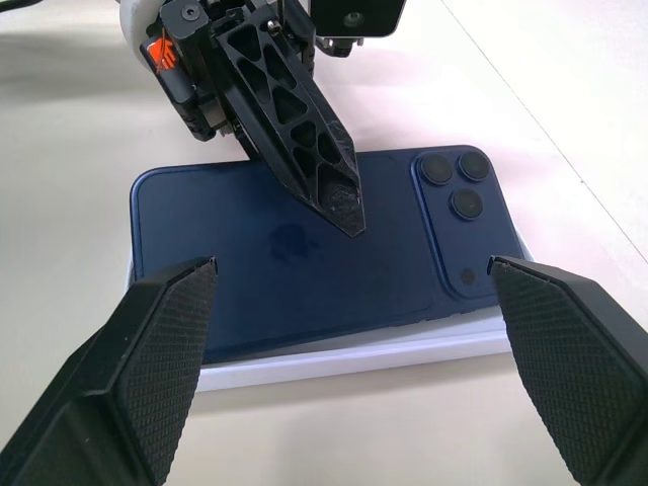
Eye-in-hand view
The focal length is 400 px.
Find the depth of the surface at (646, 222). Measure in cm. around 24 centimeters
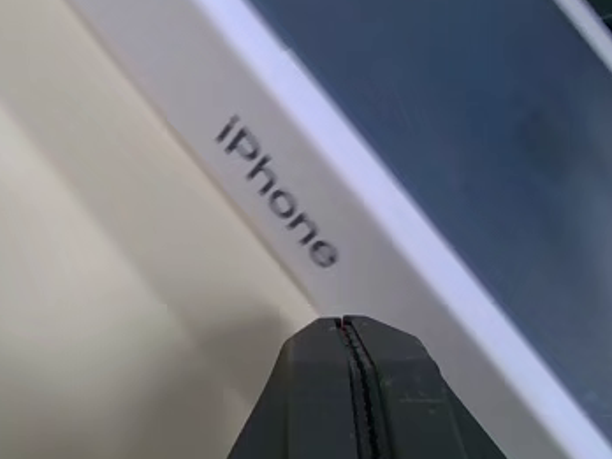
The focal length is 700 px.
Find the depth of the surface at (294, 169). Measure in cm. around 10 centimeters
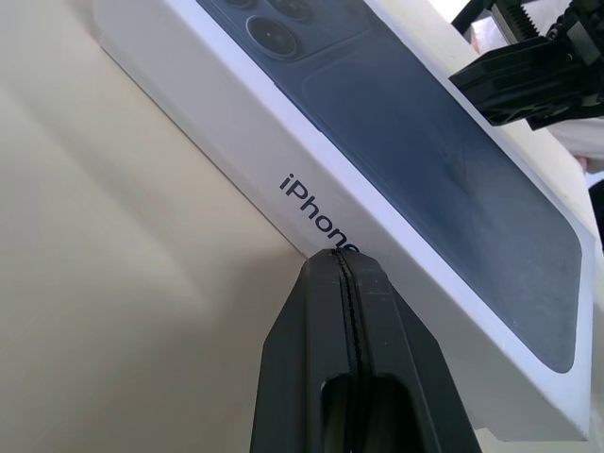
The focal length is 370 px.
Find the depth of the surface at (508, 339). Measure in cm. around 9 centimeters
